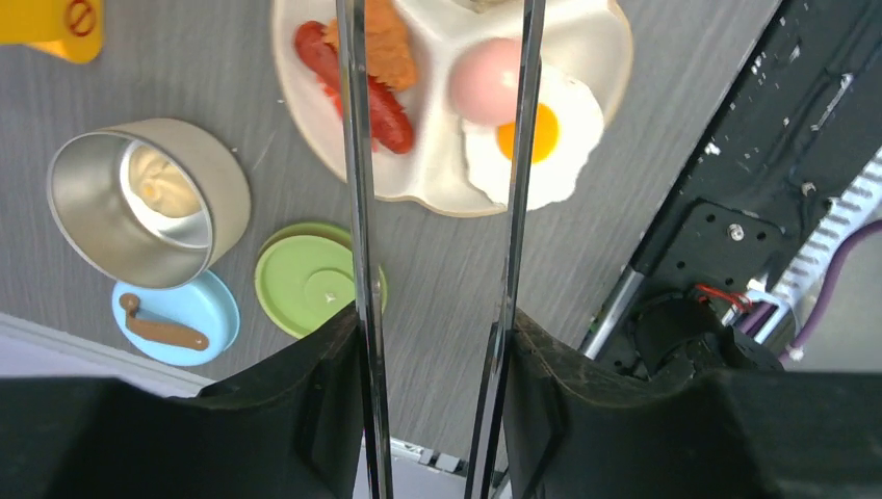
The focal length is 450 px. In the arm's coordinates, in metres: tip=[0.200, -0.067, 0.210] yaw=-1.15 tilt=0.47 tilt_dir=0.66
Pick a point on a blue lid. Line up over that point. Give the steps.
Blue lid: pixel (193, 306)
Going straight down, the gripper lands at: (467, 177)
Error right in the image ≈ -0.232 m
Error up in the image ≈ -0.120 m
Image right, in the arm's axes = (cos(yaw), sin(yaw)) = (cos(-1.15), sin(-1.15)) = (0.408, -0.913)
Image up, in the arm's axes = (-sin(yaw), cos(yaw)) = (0.913, 0.408)
Move = error right * image right + error up * image up = -0.232 * (0.408, -0.913) + (-0.120) * (0.913, 0.408) = (-0.204, 0.163) m
New position = tip + move = (0.200, -0.067) + (-0.204, 0.163) = (-0.004, 0.096) m
Distance to move = sqrt((-0.204)^2 + 0.163^2) = 0.261 m
Lined up before moving (within 0.02 m)? 0.261 >= 0.02, so no
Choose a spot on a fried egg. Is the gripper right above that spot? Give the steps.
Fried egg: pixel (568, 134)
Going straight down, the gripper lands at: (467, 177)
Error right in the image ≈ 0.062 m
Error up in the image ≈ 0.030 m
Image right, in the arm's axes = (cos(yaw), sin(yaw)) = (cos(-1.15), sin(-1.15)) = (0.408, -0.913)
Image up, in the arm's axes = (-sin(yaw), cos(yaw)) = (0.913, 0.408)
Move = error right * image right + error up * image up = 0.062 * (0.408, -0.913) + 0.030 * (0.913, 0.408) = (0.053, -0.044) m
New position = tip + move = (0.200, -0.067) + (0.053, -0.044) = (0.253, -0.111) m
Distance to move = sqrt(0.053^2 + (-0.044)^2) = 0.069 m
Lined up (within 0.02 m)? 0.069 >= 0.02, so no
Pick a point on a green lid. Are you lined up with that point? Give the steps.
Green lid: pixel (304, 281)
Going straight down, the gripper lands at: (467, 177)
Error right in the image ≈ -0.135 m
Error up in the image ≈ -0.097 m
Image right, in the arm's axes = (cos(yaw), sin(yaw)) = (cos(-1.15), sin(-1.15)) = (0.408, -0.913)
Image up, in the arm's axes = (-sin(yaw), cos(yaw)) = (0.913, 0.408)
Move = error right * image right + error up * image up = -0.135 * (0.408, -0.913) + (-0.097) * (0.913, 0.408) = (-0.144, 0.084) m
New position = tip + move = (0.200, -0.067) + (-0.144, 0.084) = (0.056, 0.017) m
Distance to move = sqrt((-0.144)^2 + 0.084^2) = 0.167 m
Lined up (within 0.02 m)? 0.167 >= 0.02, so no
